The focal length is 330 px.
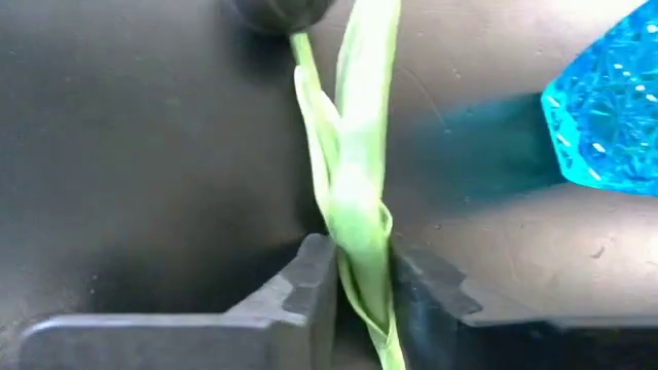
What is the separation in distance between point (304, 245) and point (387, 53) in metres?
0.065

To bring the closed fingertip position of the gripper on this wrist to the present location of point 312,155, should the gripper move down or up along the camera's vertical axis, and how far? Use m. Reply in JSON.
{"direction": "up", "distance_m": 0.029}

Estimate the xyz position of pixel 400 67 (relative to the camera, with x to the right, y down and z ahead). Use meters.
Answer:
(0.027, -0.047, 0.129)

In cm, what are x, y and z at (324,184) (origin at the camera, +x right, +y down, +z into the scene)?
(-0.2, -0.1, 10.3)

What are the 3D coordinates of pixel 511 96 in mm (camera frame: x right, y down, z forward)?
(77, -40, 142)

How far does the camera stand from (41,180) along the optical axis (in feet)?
0.304

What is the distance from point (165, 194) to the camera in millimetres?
101

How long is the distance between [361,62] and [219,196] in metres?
0.062

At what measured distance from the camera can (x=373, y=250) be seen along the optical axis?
96 millimetres

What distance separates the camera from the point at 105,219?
9.6cm

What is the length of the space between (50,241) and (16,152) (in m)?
0.026

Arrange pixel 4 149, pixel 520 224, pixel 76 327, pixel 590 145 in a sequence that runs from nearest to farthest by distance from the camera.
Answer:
pixel 76 327
pixel 4 149
pixel 590 145
pixel 520 224

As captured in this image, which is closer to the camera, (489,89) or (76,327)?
(76,327)

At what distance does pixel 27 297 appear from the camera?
8.9 centimetres

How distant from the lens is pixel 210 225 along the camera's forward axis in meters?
0.104

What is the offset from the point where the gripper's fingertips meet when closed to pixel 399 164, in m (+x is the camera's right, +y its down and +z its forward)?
(0.015, -0.028, 0.014)

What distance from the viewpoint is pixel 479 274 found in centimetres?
12.9

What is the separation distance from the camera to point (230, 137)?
0.108 metres

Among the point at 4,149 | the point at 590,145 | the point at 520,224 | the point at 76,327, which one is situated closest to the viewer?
the point at 76,327

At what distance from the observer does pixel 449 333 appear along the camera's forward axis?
0.198 feet

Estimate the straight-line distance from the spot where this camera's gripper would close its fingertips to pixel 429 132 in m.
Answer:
0.053

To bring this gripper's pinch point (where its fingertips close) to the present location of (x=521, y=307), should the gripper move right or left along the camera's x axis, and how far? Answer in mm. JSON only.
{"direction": "right", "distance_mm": 25}

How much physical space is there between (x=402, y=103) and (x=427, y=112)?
1.1cm

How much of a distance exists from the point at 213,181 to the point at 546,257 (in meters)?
0.136

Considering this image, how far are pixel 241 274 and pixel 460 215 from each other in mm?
84

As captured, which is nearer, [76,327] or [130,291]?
[76,327]

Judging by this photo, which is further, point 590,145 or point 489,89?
point 489,89
